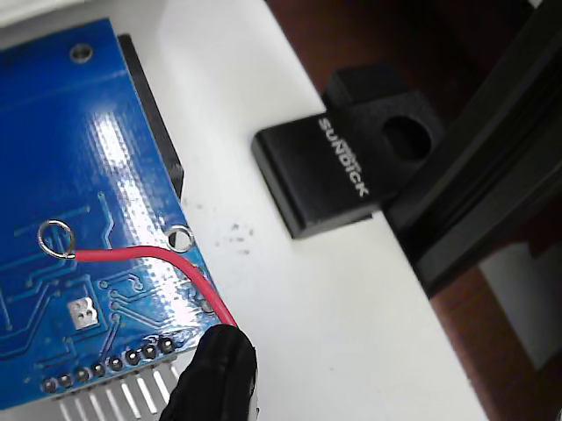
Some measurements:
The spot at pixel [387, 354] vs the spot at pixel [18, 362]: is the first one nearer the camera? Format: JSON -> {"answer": false}
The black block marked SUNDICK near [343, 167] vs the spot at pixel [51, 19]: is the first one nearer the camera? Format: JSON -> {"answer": false}
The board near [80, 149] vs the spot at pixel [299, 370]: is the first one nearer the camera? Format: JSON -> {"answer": true}
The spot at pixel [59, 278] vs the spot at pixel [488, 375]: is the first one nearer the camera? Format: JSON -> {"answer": true}
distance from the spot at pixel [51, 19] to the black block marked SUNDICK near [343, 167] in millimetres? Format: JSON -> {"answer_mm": 141}
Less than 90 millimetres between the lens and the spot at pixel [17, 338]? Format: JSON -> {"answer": false}
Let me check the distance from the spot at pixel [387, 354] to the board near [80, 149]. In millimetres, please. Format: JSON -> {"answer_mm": 151}
